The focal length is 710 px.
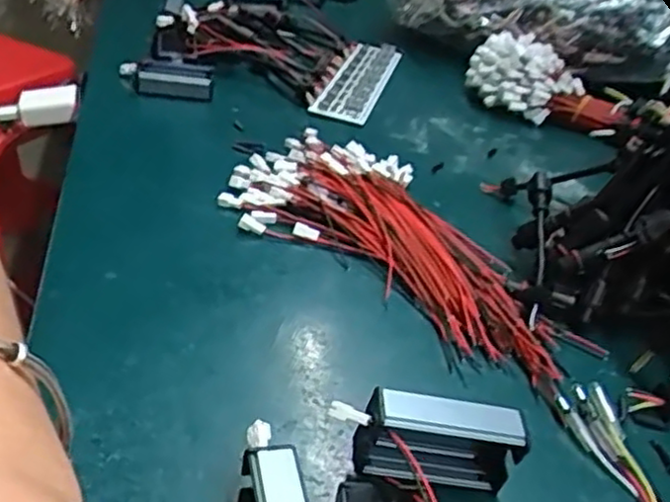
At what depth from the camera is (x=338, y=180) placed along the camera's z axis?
393mm

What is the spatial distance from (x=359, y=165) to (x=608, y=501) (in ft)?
0.729

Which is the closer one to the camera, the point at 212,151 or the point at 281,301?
the point at 281,301

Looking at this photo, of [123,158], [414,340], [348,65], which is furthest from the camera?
[348,65]

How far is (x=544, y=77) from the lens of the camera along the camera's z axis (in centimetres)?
51.7

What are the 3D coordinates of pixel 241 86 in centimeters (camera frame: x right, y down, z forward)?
(-7.1, -12.5, 53.9)

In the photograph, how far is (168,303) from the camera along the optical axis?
312 millimetres

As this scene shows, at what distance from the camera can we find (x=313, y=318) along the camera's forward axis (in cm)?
31.4

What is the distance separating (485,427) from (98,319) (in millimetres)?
162

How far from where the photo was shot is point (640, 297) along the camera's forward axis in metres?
0.319

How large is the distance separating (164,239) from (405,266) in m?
0.120

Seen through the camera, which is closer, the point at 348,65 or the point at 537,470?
the point at 537,470

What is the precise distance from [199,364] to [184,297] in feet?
0.137

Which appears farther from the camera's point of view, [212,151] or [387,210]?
[212,151]

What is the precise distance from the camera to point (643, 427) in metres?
0.278

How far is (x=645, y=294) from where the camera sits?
0.323 m

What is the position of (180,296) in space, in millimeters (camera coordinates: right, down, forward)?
(-69, 20, 316)

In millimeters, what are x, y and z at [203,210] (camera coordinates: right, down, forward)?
(-70, -21, 377)

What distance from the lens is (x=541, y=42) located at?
542 mm

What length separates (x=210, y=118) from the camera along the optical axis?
483 mm

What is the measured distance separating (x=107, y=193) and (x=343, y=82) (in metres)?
0.219

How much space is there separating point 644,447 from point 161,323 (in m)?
0.198

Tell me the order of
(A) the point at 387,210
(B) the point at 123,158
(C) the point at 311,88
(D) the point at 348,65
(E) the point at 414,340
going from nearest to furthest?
(E) the point at 414,340 < (A) the point at 387,210 < (B) the point at 123,158 < (C) the point at 311,88 < (D) the point at 348,65
